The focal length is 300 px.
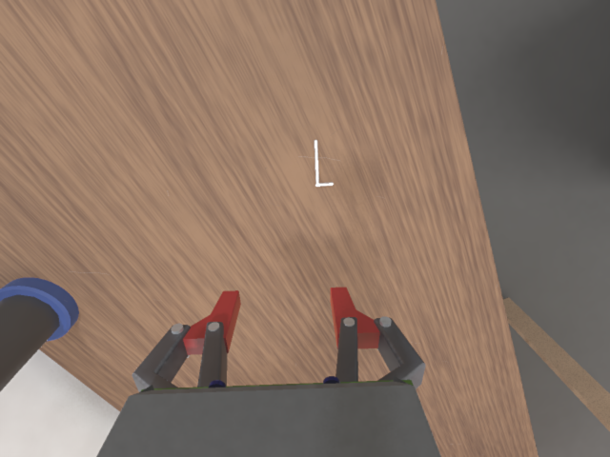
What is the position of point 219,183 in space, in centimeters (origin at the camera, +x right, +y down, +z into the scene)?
(-9.4, -5.0, 32.9)

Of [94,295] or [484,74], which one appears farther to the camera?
[484,74]

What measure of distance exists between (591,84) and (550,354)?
110.3 centimetres

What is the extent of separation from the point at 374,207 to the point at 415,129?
3.75 inches

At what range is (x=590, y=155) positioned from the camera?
126.0 cm

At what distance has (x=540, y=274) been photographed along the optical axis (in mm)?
1528

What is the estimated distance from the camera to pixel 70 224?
1.114ft

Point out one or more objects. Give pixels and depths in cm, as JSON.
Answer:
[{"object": "hex key", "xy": [316, 168], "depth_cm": 32.4}]

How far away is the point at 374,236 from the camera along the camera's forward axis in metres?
0.371

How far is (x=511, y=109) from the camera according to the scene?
3.795ft

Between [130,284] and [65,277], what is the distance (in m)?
0.076

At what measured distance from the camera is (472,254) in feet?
1.284

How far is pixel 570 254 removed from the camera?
4.867 ft

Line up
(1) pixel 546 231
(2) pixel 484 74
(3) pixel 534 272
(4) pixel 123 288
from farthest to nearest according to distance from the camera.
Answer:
(3) pixel 534 272, (1) pixel 546 231, (2) pixel 484 74, (4) pixel 123 288

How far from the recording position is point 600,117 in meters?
1.192

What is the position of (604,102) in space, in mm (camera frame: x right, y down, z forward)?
(1177, -496, 1167)

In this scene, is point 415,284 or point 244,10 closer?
point 244,10

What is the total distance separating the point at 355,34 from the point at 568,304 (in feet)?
6.687
